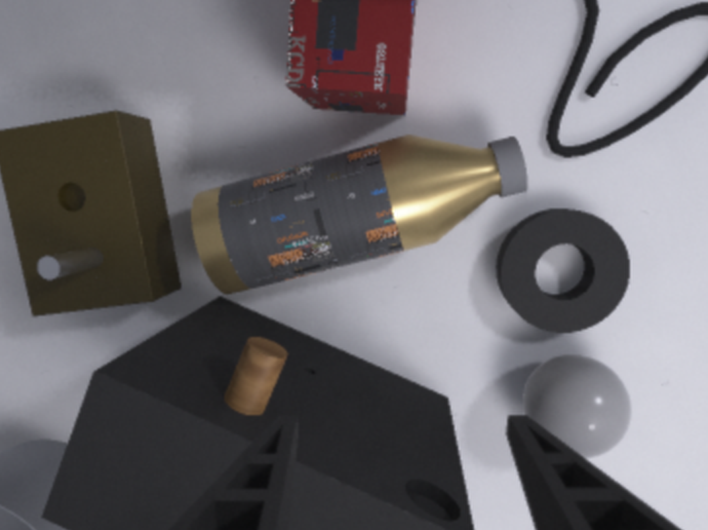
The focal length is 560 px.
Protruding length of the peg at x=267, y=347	27 millimeters
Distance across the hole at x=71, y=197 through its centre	16 millimeters
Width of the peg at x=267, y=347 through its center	18 millimeters
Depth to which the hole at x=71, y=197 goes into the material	7 millimeters
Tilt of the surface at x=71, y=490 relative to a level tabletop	0 deg
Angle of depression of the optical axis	80 deg
